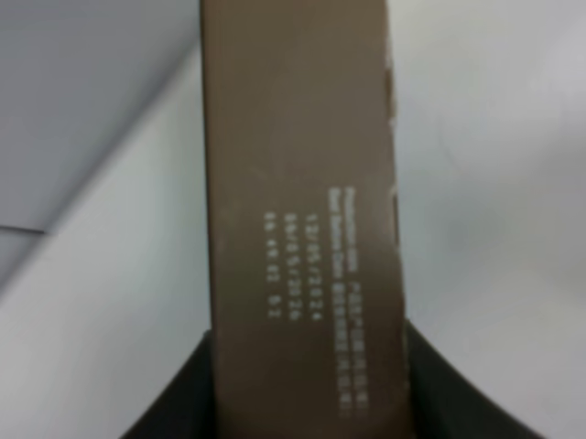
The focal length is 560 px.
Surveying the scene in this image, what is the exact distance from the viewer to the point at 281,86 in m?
0.093

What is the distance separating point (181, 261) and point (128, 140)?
0.055 meters

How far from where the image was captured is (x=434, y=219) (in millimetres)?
178

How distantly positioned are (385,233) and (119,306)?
15.6 cm

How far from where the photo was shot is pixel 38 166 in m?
0.206

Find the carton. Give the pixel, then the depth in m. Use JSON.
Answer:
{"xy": [302, 183], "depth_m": 0.092}

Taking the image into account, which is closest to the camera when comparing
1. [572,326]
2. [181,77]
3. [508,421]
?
[508,421]

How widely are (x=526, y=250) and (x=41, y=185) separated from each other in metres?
0.173

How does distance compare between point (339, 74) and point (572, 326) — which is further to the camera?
point (572, 326)

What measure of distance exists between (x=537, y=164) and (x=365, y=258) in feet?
0.333

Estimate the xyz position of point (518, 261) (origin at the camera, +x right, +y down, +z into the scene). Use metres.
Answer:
(0.068, 0.014, 0.168)

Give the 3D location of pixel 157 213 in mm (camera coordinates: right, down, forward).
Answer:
(-52, -1, 217)

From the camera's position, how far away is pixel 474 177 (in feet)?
0.573

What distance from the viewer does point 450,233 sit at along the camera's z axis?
0.575ft

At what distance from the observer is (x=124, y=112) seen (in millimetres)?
215

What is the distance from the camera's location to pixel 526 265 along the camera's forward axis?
167mm

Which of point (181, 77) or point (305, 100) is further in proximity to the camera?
point (181, 77)

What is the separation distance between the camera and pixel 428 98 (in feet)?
0.601
